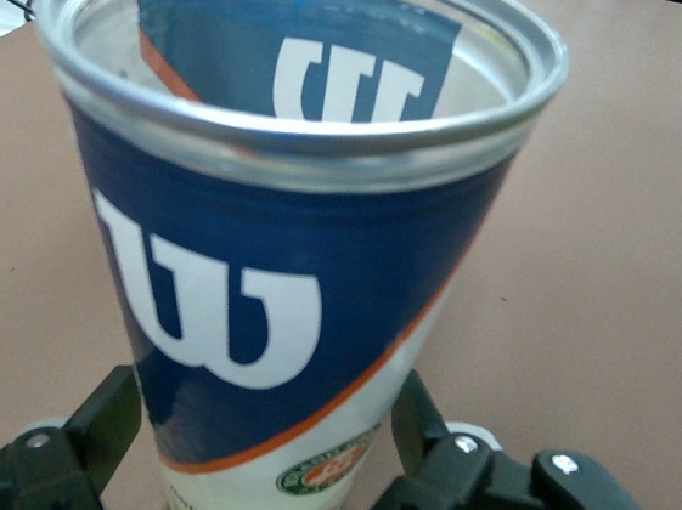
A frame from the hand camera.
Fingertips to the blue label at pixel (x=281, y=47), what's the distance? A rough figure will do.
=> 12 cm
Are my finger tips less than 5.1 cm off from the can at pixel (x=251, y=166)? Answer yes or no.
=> no
